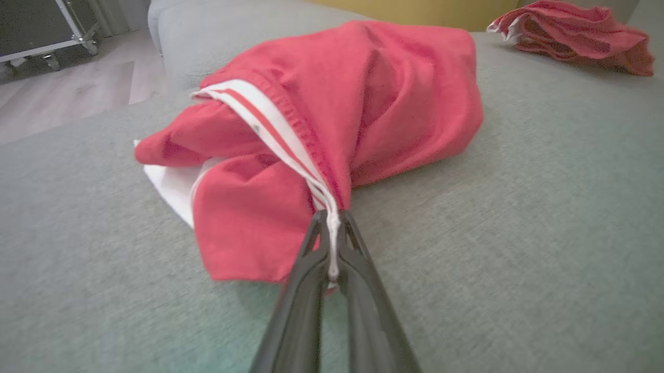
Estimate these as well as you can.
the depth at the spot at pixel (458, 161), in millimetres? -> 160 mm
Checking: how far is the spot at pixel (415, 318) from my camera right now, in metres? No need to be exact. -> 0.10 m
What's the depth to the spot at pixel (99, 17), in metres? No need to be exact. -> 2.31 m
